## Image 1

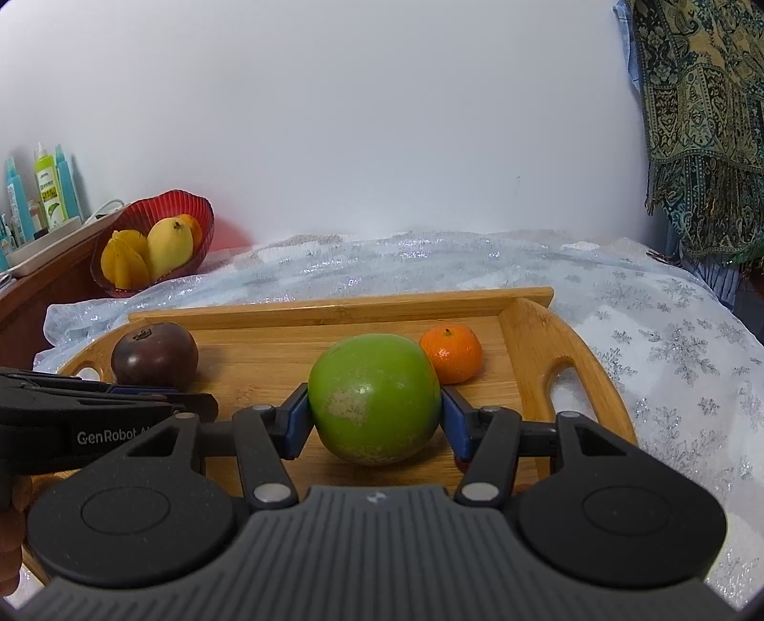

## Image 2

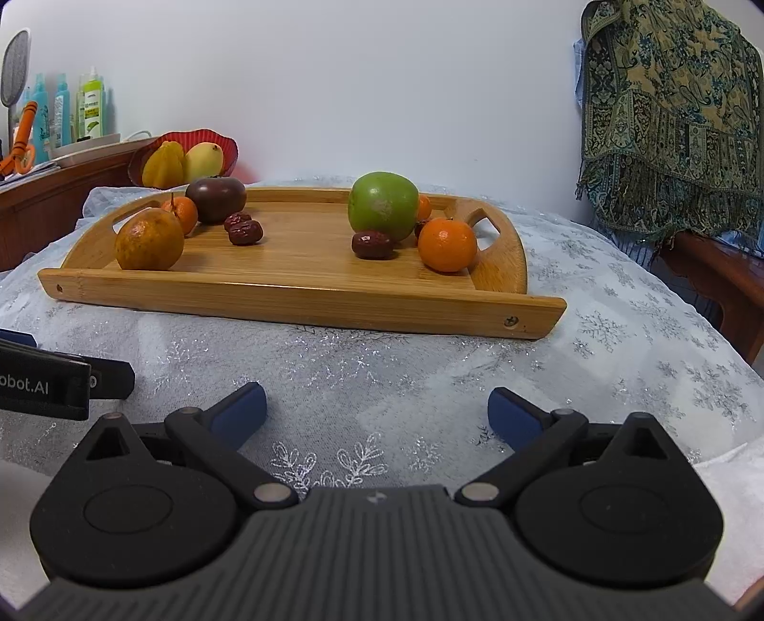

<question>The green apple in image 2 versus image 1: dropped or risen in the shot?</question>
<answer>Risen</answer>
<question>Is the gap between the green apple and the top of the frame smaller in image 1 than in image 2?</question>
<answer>No</answer>
